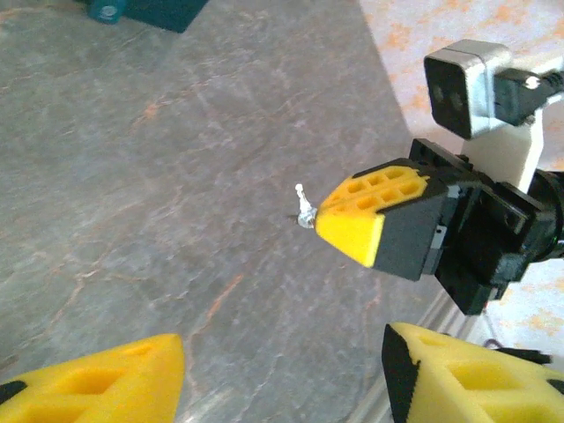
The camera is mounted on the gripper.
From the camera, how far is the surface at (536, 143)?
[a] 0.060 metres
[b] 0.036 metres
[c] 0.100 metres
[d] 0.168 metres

[d]

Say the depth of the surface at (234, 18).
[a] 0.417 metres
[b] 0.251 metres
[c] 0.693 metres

[a]

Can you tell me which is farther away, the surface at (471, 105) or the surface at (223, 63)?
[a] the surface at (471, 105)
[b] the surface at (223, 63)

[b]

